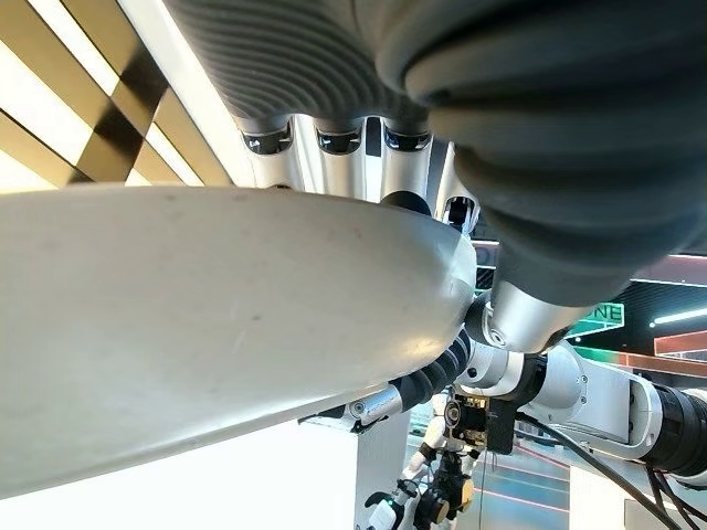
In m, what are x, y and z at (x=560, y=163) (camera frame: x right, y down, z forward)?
(0.029, -0.018, 0.052)

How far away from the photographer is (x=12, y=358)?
0.155 ft

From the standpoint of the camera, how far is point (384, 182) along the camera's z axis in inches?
5.30

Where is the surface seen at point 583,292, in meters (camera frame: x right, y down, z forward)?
(0.045, 0.001, 0.072)

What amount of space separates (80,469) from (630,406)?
0.34m

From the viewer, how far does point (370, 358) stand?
87mm

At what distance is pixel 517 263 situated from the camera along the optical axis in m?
0.07

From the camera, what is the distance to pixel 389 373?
0.314 feet

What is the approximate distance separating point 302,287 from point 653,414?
0.32m

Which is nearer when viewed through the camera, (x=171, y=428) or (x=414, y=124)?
(x=171, y=428)

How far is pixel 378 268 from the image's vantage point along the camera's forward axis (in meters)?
0.08

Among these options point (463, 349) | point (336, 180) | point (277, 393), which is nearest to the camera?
point (277, 393)

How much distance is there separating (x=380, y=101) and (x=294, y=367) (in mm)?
69

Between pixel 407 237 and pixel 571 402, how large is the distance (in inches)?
9.32

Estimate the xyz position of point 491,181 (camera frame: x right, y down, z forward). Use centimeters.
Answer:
(2.2, -1.8, 6.1)

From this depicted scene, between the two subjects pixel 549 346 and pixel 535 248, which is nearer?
pixel 535 248

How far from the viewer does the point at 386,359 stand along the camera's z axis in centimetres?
9.1

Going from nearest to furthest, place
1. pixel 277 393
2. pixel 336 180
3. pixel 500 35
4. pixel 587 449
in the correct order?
1. pixel 500 35
2. pixel 277 393
3. pixel 336 180
4. pixel 587 449

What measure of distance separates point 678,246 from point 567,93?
0.116 ft

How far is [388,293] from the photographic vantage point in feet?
0.27

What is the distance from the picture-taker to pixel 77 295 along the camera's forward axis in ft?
0.16

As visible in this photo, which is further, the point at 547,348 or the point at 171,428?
the point at 547,348

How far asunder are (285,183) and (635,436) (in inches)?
12.56
